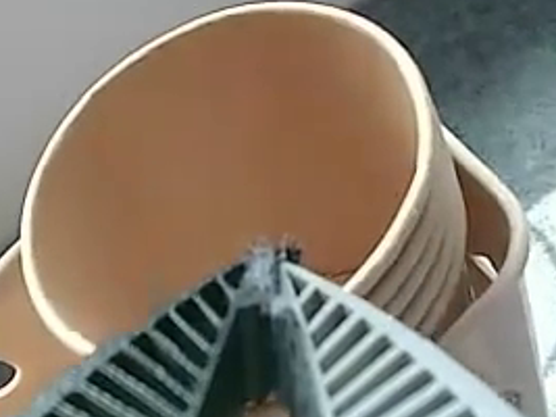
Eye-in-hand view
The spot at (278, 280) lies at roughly 13 cm from the camera.
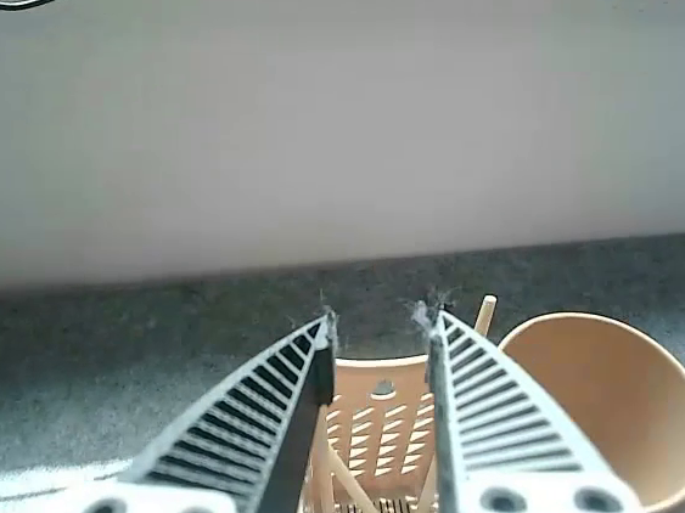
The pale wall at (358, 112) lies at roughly 35 cm from the camera.
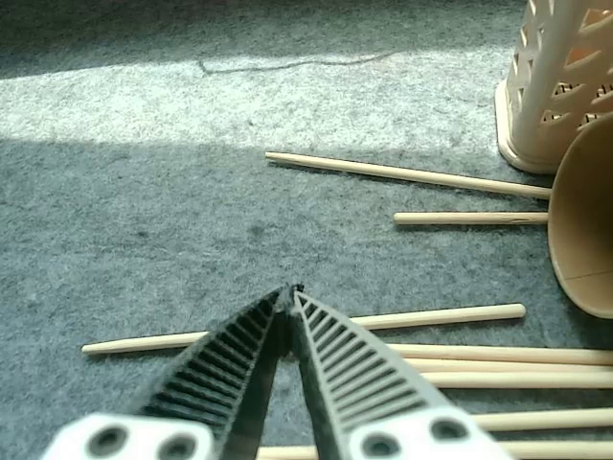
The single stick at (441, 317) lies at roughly 18 cm from the camera.
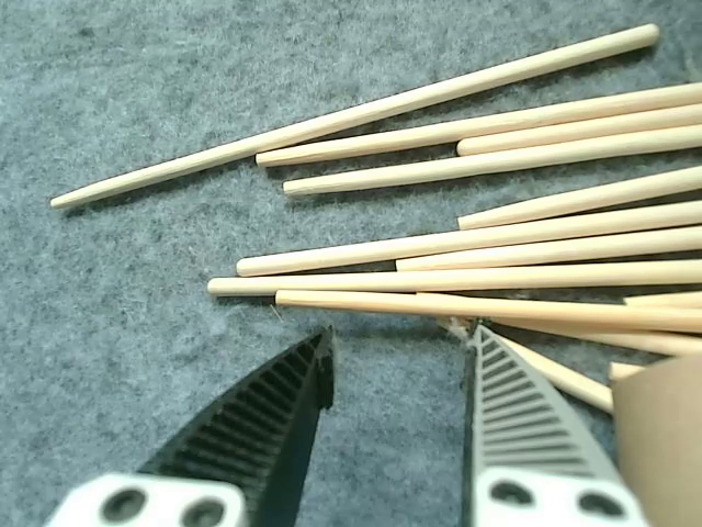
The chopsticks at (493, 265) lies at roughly 13 cm from the camera.
